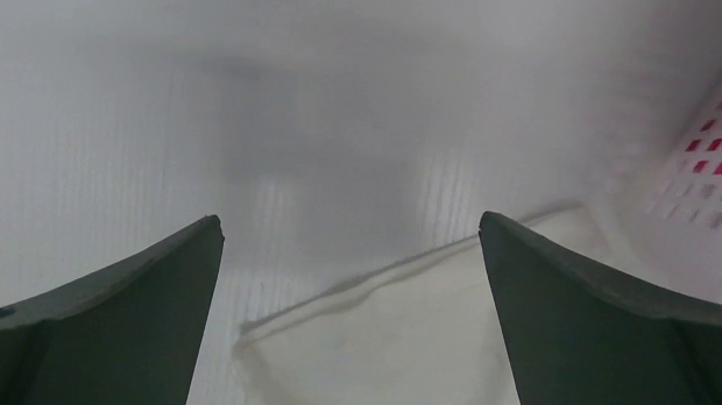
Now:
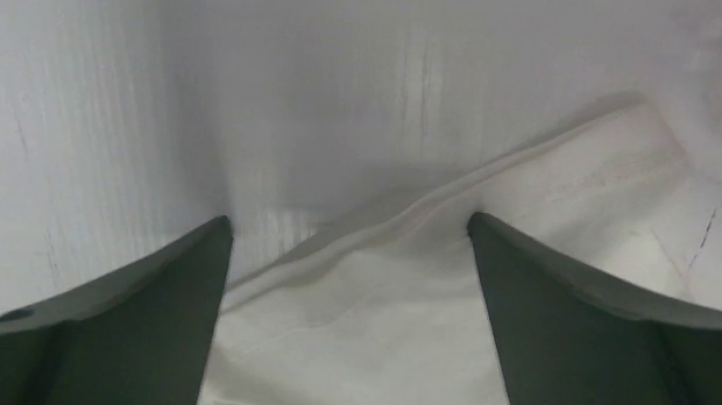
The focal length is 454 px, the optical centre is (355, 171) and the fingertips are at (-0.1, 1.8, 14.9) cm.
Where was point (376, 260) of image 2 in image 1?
[397, 295]
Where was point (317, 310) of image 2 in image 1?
[346, 335]
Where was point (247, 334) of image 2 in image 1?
[288, 352]
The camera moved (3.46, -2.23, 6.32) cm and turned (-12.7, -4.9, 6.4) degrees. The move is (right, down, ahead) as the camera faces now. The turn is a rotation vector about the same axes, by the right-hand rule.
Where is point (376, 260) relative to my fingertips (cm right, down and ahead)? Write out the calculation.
Match in image 1: (397, 295)
Lens distortion: small
Corrected for the turn = (397, 295) rotated by (12.7, 4.9, -6.4) degrees = (442, 185)
Parallax in y = 185 − 260 = -75 px
Pixels from centre = 185 − 171 = 14 px
Depth = (focal length × move down − pixels from centre × move ahead) / parallax = (454 × (-2.23) − 14 × 6.32) / (-75) = (-1012.42 − 88.48) / (-75) = -1100.9 / (-75) = 14.7 cm
Right of the camera = (x − centre x) × depth / focal length = (376 − 355) × 14.7 / 454 = 0.7 cm
Down from the camera = (y − centre y) × depth / focal length = (260 − 171) × 14.7 / 454 = 2.9 cm
Offset = (right, down, depth) − fingertips = (0.7, 2.9, 14.7) − (-0.1, 1.8, 14.9) = (0.8, 1.1, -0.2) cm
Between the fingers? yes
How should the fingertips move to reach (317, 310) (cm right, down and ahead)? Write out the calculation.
Match in image 1: (346, 335)
Lens distortion: small
Corrected for the turn = (346, 335) rotated by (12.7, 4.9, -6.4) degrees = (396, 226)
Parallax in y = 226 − 310 = -84 px
Pixels from centre = 226 − 171 = 55 px
Depth = (focal length × move down − pixels from centre × move ahead) / parallax = (454 × (-2.23) − 55 × 6.32) / (-84) = (-1012.42 − 347.6) / (-84) = -1360.02 / (-84) = 16.2 cm
Right of the camera = (x − centre x) × depth / focal length = (317 − 355) × 16.2 / 454 = -1.4 cm
Down from the camera = (y − centre y) × depth / focal length = (310 − 171) × 16.2 / 454 = 5.0 cm
Offset = (right, down, depth) − fingertips = (-1.4, 5.0, 16.2) − (-0.1, 1.8, 14.9) = (-1.3, 3.2, 1.3) cm
Between the fingers? no
